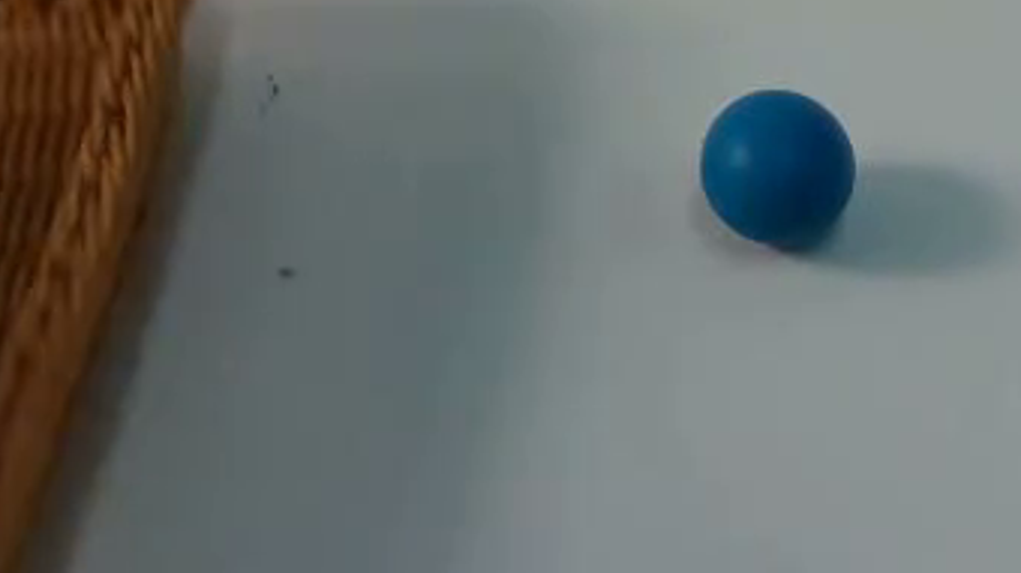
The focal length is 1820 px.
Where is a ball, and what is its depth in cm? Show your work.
Pixel: (782, 163)
Edge pixels: (777, 91), (777, 250)
Span in pixels = 250 - 91 = 159 px
Actual span ≈ 4.4 cm
Depth = focal length · actual span / span in pixels = 1820 · 4.4 / 159 = 50.4 cm
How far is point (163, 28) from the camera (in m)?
0.51
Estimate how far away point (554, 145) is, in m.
0.56
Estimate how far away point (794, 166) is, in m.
0.50
